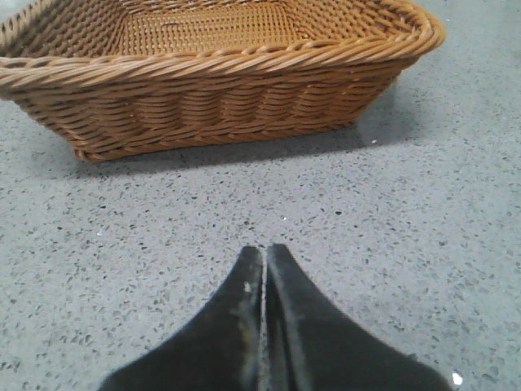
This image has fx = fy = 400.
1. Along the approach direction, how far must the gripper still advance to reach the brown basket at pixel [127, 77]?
8.2 centimeters
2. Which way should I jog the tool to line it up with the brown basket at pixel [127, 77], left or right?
left
